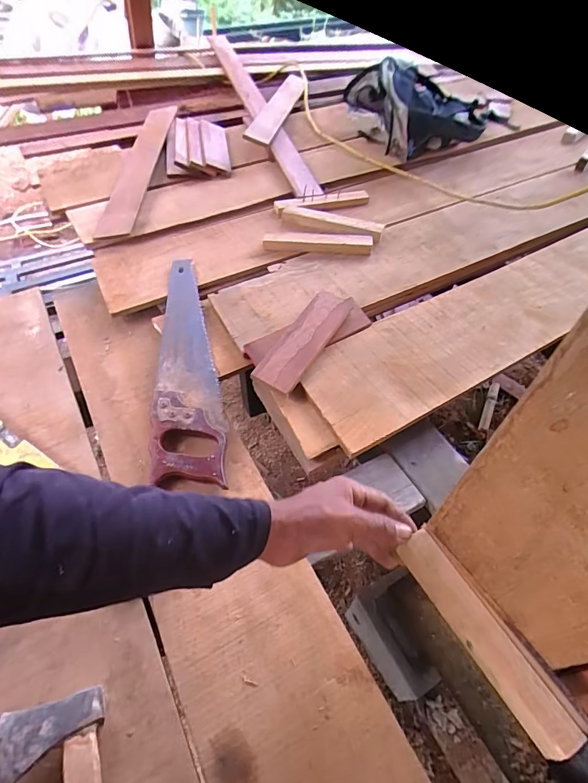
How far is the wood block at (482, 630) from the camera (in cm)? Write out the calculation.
Endpoints: (405, 542), (575, 752)
Real span ≈ 22.4 cm
Apparent span = √((575 - 405)² + (752 - 542)²) = 270 px
Focal length ≈ 430 px
Depth = focal length × real span / apparent span = 430 × 22.4 / 270 = 35.7 cm
